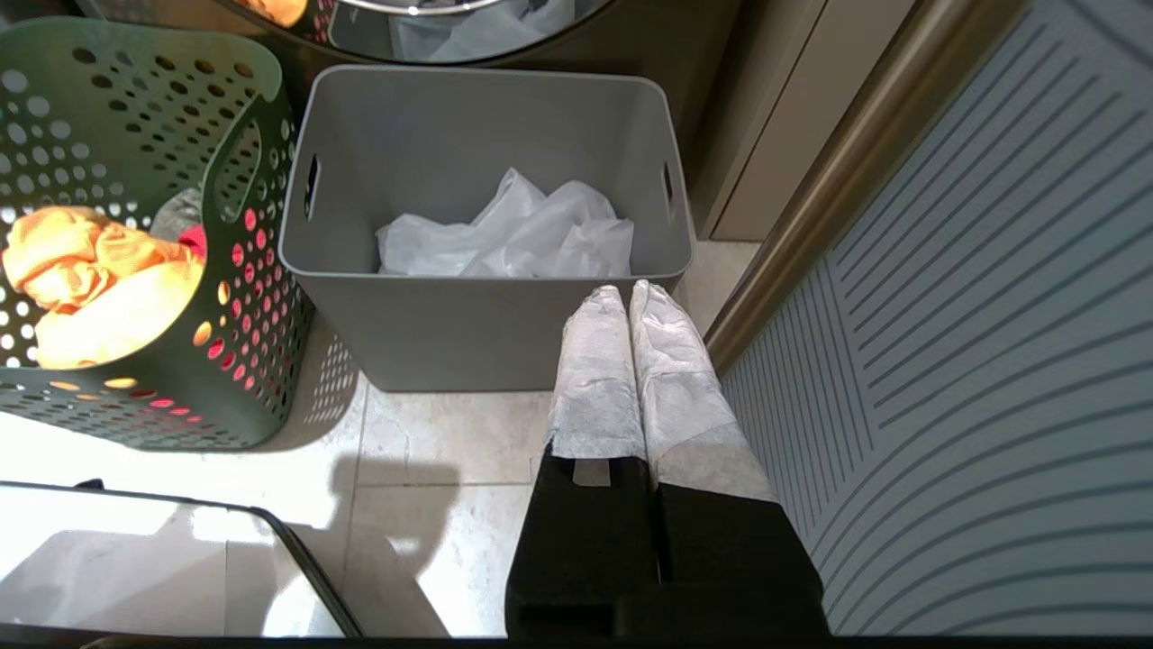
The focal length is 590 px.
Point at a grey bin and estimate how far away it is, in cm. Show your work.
Location: (469, 334)
Edges: (282, 225), (690, 236)
Apparent size = √((690 - 282)² + (236 - 225)²) = 408 px
True size ≈ 36.6 cm
Distance from the camera = focal length × true size / apparent size = 590 × 36.6 / 408 = 52.9 cm
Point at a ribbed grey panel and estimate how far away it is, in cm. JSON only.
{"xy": [946, 360], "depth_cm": 26.6}
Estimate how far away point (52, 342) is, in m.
0.568
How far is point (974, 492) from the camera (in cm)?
24.6
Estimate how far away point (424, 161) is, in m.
0.696
